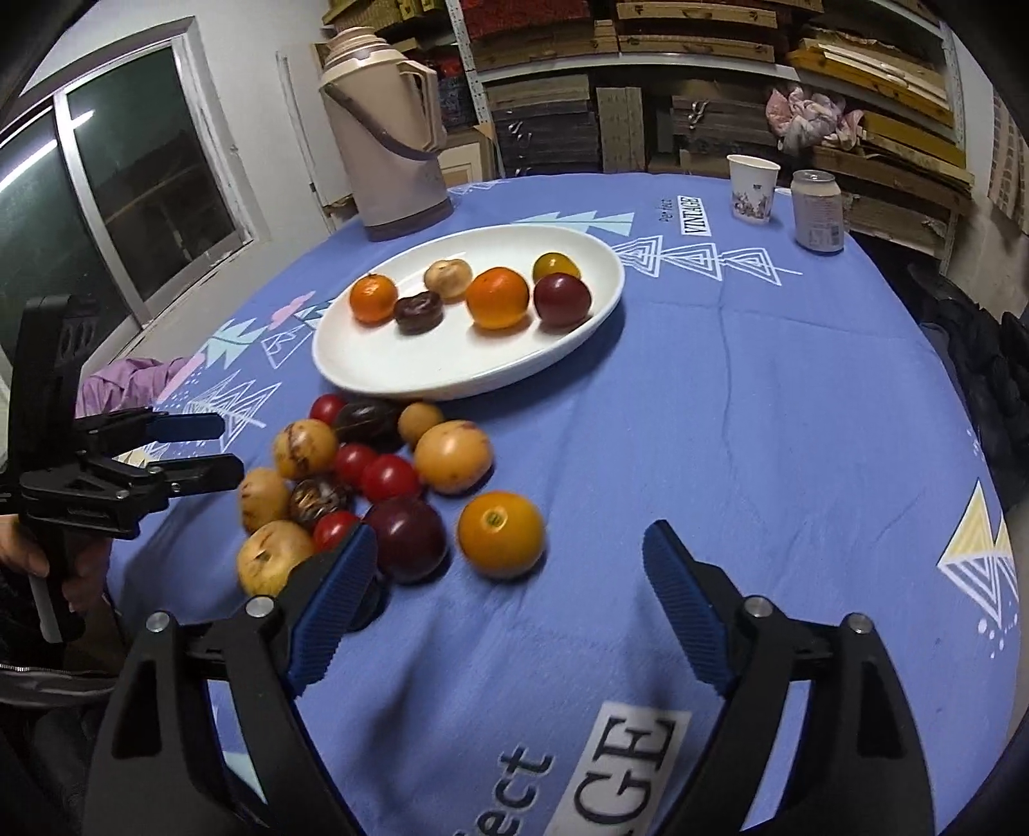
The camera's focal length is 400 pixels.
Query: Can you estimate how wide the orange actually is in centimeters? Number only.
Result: 3.6
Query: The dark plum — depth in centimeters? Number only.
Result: 15.9
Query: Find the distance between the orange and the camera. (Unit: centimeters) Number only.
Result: 14.8
